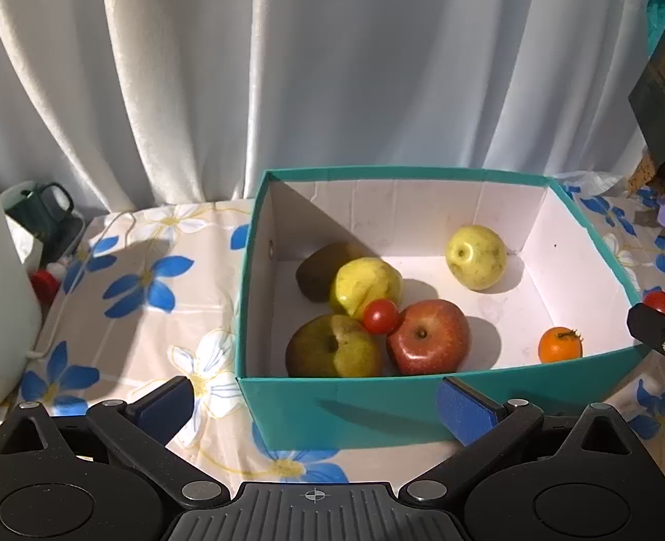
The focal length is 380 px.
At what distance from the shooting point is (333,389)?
18.6 cm

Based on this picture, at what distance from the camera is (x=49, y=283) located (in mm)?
355

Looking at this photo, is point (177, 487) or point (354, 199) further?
point (354, 199)

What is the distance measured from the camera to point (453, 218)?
0.373 meters

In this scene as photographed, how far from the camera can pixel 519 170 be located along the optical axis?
529 mm

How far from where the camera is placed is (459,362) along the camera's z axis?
0.264 metres

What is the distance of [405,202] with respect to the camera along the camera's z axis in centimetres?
35.7

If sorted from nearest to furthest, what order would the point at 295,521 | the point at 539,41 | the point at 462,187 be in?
1. the point at 295,521
2. the point at 462,187
3. the point at 539,41

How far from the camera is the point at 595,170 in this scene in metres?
0.548

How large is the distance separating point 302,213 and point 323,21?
0.209 metres

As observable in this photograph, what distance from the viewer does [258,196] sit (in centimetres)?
29.3

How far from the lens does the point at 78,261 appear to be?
0.402 metres

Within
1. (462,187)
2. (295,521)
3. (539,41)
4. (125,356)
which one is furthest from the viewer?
(539,41)

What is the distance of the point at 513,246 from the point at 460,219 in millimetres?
85

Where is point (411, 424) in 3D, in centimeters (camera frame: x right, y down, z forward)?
(5.1, 9.7, 22.7)

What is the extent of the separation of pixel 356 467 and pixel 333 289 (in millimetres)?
138

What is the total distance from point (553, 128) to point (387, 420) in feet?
1.637

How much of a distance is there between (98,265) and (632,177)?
2.369ft

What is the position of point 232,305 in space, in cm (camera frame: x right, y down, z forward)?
(-9.5, 3.3, 35.3)

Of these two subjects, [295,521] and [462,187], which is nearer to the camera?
[295,521]

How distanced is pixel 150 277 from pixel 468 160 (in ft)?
1.483

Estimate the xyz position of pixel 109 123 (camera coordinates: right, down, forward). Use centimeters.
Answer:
(-27.2, -18.5, 38.9)

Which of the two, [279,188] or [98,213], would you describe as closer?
[279,188]
